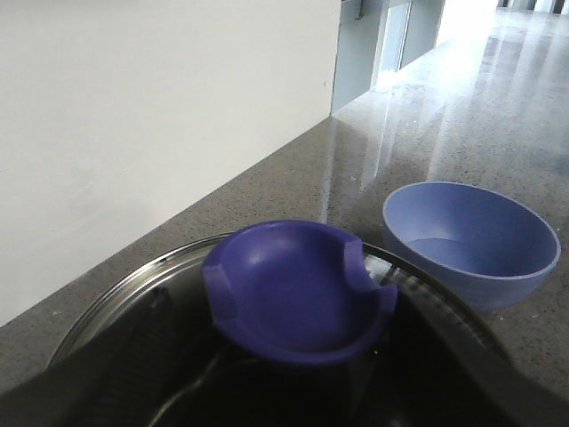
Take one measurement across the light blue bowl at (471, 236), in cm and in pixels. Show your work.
Physical size ≈ 15.2 cm
Edges: (398, 189), (540, 284)
Size in pixels = √((540 - 398)² + (284 - 189)²) = 171 px
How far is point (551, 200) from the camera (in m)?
0.567
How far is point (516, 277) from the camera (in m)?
0.333
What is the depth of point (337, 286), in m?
0.135
